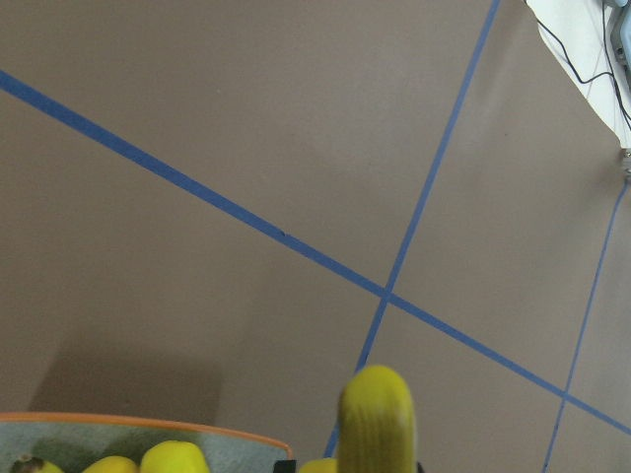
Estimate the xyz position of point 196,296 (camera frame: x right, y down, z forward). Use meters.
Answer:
(-0.091, 0.044, 0.349)

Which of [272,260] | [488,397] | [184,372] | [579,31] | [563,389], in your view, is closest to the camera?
[184,372]

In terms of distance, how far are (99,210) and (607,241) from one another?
73.5 cm

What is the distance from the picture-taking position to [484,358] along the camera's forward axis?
0.555 metres

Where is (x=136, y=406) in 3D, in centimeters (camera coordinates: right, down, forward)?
(-12.8, 12.1, 32.8)

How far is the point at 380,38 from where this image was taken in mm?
439

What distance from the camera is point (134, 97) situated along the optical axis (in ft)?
1.041

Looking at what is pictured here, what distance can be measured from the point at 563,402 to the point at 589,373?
0.079 metres

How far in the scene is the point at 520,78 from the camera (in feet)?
1.861

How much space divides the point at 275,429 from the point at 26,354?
0.204 m

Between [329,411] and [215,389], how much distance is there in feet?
0.395

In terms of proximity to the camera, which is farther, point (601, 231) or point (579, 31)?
point (579, 31)

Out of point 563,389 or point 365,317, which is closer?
point 365,317

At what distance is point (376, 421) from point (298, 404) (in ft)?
0.897

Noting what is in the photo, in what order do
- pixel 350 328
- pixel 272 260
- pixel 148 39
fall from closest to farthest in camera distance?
pixel 148 39 → pixel 272 260 → pixel 350 328

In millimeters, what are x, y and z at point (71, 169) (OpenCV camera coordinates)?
(-159, -45, 298)

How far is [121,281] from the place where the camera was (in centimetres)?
31.8

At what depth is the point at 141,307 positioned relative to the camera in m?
0.326

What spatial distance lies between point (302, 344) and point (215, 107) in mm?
212

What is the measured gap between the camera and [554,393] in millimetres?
653

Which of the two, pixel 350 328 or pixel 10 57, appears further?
pixel 350 328

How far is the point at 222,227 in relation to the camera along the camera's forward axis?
35.8 centimetres

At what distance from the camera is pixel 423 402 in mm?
498
